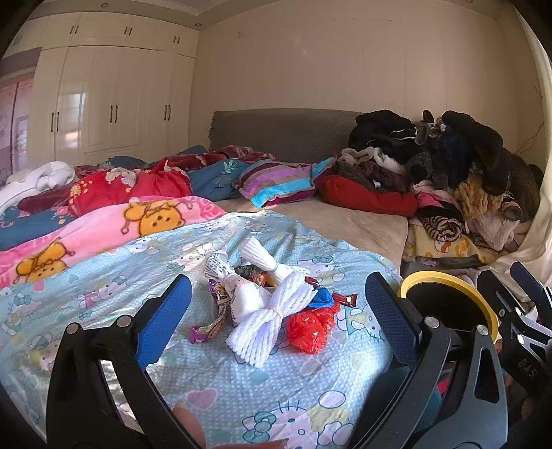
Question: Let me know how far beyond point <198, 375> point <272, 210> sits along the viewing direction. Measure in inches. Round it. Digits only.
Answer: 27

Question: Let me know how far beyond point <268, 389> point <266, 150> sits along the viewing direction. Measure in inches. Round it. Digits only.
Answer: 66

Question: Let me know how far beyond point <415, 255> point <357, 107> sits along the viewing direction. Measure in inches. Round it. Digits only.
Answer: 29

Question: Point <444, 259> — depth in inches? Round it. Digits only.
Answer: 31

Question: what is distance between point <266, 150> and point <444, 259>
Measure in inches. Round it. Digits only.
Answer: 65

